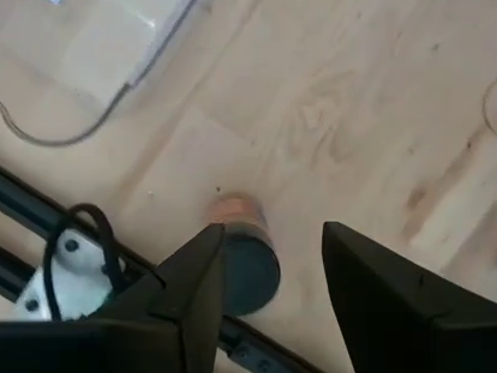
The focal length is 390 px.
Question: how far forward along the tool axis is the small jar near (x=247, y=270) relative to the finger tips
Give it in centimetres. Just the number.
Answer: 6.5

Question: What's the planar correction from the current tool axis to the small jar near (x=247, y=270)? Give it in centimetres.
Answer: left: 0.4 and down: 5.7

